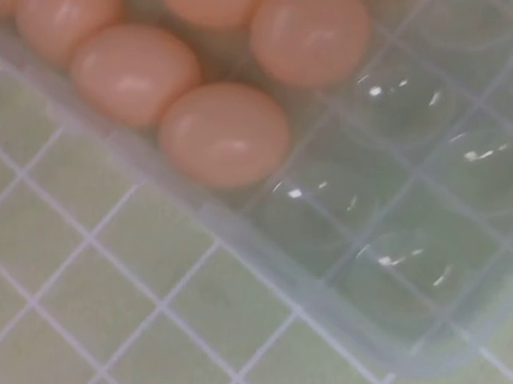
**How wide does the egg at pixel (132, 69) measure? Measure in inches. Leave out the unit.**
1.8

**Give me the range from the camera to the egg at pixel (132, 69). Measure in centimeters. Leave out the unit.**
30.1

